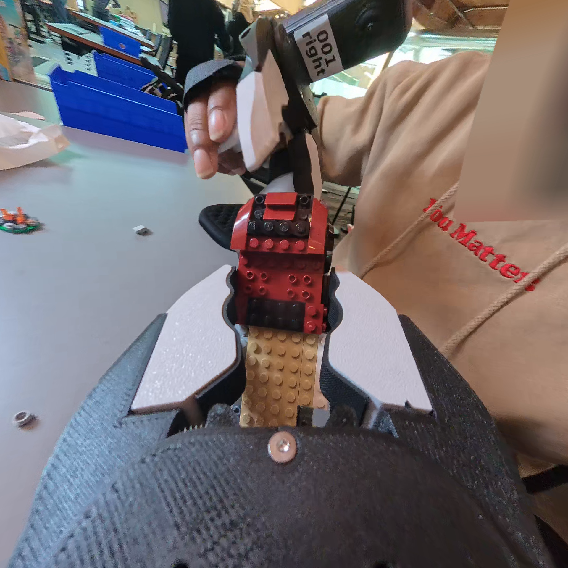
**Find the distance between the surface at (x=178, y=312) and the surface at (x=507, y=323). (in centimeters) Just the number.**
25.3

**Is the surface at (x=178, y=312) in front of the surface at (x=507, y=323), as seen from the camera?**
Yes.

**Tell me how far into the scene the surface at (x=132, y=387) sits, measured from the camera. (in centimeters) Just the number.**
6.5

**Depth to the surface at (x=450, y=36), please. (in centimeters) Just the number.**
413.9

**Camera-wise, the surface at (x=67, y=350) or the surface at (x=243, y=277), which is closer?**
surface at (x=243, y=277)

